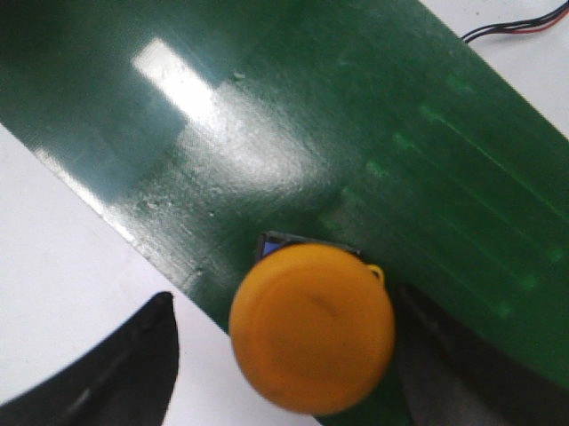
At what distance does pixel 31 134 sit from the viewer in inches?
6.95

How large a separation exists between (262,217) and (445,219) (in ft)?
0.236

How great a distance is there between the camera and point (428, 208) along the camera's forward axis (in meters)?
0.173

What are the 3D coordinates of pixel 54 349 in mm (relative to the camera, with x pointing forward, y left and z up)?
(247, 127, -82)

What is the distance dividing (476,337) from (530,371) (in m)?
0.012

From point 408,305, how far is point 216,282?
93mm

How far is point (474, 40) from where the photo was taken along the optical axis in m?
0.240

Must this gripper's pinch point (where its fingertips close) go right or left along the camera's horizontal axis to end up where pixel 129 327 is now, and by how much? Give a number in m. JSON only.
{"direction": "left", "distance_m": 0.035}

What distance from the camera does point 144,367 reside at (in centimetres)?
8.8

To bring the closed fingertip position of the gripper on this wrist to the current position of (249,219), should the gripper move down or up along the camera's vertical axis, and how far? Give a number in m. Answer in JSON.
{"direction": "up", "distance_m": 0.025}

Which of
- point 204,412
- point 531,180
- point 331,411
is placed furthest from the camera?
point 204,412

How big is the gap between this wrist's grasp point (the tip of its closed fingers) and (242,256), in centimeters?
6.2

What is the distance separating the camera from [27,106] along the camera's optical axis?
17.6 centimetres

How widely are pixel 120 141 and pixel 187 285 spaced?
2.49 inches

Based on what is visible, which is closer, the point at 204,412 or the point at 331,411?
the point at 331,411

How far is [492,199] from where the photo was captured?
0.172 meters

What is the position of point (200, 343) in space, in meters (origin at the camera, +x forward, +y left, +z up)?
(0.246, 0.045, -0.079)

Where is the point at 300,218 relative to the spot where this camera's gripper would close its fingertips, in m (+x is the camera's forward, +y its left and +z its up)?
(0.057, -0.005, 0.026)

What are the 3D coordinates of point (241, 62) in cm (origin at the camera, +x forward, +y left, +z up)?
(17.5, 1.6, 5.6)

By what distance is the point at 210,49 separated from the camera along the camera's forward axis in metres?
0.175

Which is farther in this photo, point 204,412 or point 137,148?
point 204,412

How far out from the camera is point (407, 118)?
173 millimetres

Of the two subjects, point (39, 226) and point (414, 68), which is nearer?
point (414, 68)

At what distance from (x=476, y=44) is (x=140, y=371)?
236 mm

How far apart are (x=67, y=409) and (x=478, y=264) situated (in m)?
0.153

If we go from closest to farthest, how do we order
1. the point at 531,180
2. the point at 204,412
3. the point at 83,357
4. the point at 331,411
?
1. the point at 83,357
2. the point at 331,411
3. the point at 531,180
4. the point at 204,412

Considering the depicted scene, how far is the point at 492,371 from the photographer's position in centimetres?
7.4
